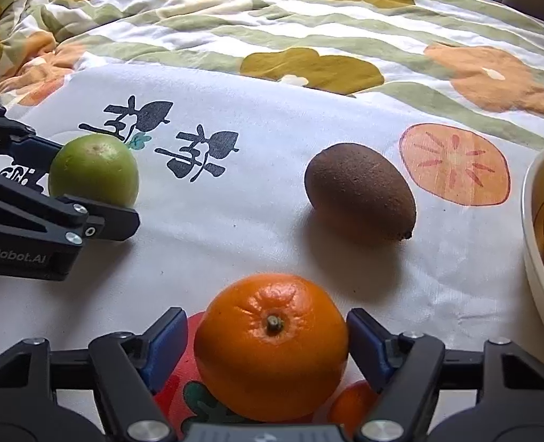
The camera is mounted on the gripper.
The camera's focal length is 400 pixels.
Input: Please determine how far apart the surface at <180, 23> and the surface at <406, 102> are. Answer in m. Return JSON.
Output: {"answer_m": 0.549}
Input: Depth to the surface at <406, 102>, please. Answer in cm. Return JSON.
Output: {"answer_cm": 58.3}
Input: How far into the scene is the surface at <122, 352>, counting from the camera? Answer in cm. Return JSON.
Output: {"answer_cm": 8.5}
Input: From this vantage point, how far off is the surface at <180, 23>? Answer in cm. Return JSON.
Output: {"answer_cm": 81.5}
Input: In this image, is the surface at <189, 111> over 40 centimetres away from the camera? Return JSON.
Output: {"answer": false}
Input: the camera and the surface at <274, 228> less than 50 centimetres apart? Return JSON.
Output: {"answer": true}
